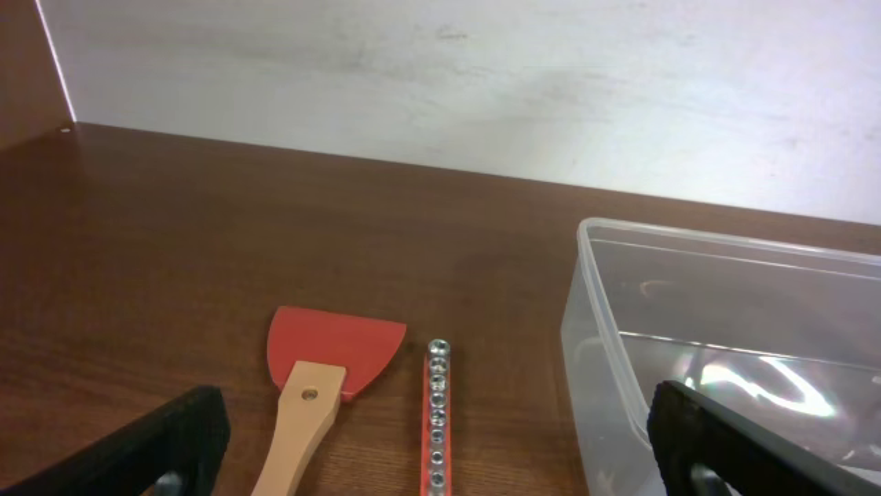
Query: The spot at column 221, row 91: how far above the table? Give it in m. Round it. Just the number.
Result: 0.07
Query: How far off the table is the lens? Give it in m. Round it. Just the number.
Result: 0.25
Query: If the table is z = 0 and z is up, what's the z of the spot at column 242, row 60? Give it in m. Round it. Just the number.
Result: 0.11
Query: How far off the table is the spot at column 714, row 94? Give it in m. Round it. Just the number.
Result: 0.14
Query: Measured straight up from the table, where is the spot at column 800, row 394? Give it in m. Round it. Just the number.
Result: 0.00
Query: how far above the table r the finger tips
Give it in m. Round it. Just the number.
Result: 0.17
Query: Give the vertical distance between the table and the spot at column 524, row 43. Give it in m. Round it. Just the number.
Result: 0.17
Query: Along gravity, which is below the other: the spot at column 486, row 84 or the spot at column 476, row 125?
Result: spot at column 476, row 125
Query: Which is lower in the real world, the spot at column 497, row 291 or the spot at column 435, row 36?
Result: spot at column 497, row 291
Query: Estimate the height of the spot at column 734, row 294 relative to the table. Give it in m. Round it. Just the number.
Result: 0.06
